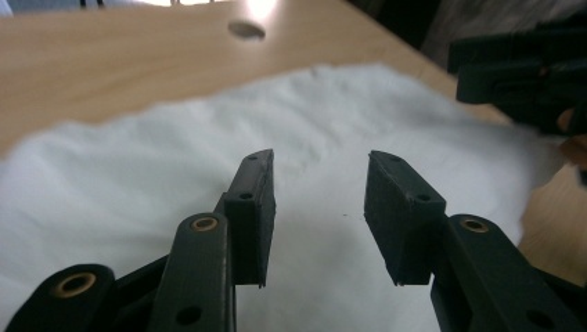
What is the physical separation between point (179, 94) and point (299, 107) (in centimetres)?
11.3

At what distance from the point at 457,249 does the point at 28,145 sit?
0.258 metres

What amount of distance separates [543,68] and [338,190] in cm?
15.2

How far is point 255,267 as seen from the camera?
7.7cm

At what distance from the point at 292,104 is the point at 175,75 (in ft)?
0.377

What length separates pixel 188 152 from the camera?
9.27 inches

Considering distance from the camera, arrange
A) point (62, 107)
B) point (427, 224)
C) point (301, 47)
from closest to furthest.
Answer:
point (427, 224), point (62, 107), point (301, 47)

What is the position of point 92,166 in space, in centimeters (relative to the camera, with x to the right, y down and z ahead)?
(-14.1, 0.0, 20.9)

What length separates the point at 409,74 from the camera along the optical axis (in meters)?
0.395

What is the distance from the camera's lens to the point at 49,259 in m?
0.169

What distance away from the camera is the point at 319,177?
0.251m

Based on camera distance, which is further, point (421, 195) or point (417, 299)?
point (417, 299)

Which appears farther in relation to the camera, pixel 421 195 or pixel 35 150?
pixel 35 150

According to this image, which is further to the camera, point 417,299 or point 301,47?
point 301,47

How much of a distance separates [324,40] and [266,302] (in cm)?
33.0

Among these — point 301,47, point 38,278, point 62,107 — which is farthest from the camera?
point 301,47

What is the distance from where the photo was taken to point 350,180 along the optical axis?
257mm

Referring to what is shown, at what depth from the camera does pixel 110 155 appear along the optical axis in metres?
0.217

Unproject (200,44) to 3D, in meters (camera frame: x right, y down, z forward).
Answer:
(-0.100, -0.130, 0.321)

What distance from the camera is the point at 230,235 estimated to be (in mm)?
68

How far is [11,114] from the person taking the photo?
0.702 ft

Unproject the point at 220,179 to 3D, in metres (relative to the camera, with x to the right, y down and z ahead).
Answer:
(-0.055, 0.010, 0.227)

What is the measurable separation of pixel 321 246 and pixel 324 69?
0.218 metres
